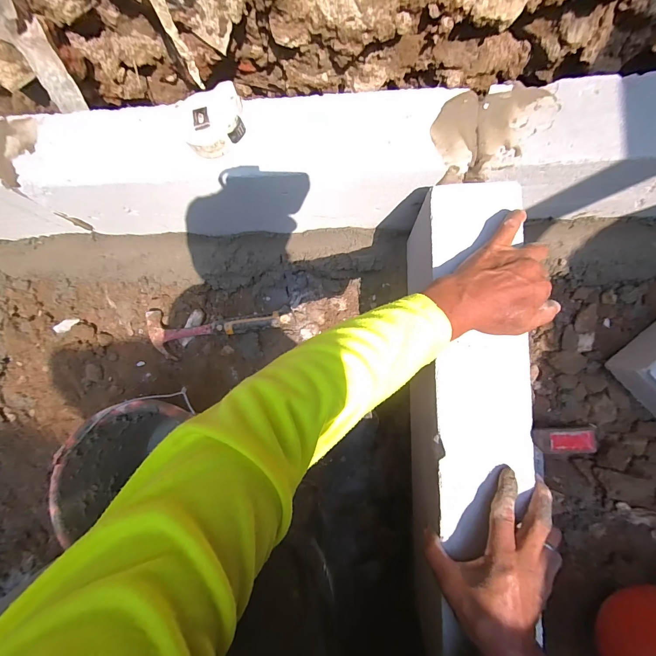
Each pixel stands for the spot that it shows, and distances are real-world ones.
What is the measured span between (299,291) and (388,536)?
46.1cm

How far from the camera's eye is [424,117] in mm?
381

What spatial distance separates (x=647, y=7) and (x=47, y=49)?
0.663m

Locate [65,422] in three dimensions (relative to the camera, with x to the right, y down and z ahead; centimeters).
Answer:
(-49.7, 17.8, 62.0)

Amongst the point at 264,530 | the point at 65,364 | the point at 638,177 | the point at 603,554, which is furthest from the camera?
the point at 65,364

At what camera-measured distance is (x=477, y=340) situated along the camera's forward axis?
0.363m

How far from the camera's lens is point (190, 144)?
386 mm

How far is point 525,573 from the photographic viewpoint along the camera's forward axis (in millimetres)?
300

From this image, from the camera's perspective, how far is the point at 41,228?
0.593 m

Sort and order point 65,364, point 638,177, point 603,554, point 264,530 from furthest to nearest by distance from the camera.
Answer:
point 65,364, point 603,554, point 638,177, point 264,530

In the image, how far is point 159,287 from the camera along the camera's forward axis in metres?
0.643

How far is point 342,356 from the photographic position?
0.842 ft

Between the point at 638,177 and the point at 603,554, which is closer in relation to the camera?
the point at 638,177

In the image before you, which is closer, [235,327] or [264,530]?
[264,530]

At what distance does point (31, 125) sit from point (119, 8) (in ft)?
0.611

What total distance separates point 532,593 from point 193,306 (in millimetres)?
649

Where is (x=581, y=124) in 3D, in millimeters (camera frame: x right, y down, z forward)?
(281, -226, 363)

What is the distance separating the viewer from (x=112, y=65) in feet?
1.460

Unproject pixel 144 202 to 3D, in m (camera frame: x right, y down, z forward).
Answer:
(-0.264, -0.180, 0.471)

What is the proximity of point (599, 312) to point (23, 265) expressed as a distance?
107.5 cm

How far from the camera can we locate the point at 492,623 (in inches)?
11.66

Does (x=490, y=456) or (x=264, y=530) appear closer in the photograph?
(x=264, y=530)

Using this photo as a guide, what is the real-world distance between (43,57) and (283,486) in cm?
54.7
